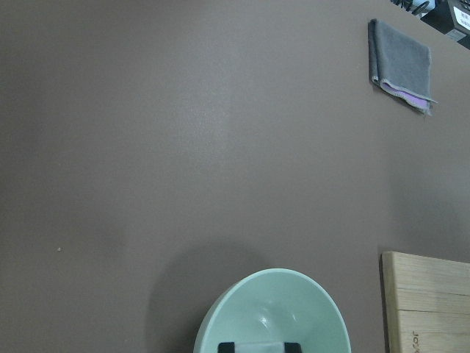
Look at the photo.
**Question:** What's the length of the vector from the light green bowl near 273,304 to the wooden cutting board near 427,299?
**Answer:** Looks like 21.4 centimetres.

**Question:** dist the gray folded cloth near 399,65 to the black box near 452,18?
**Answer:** Just about 38.7 centimetres.

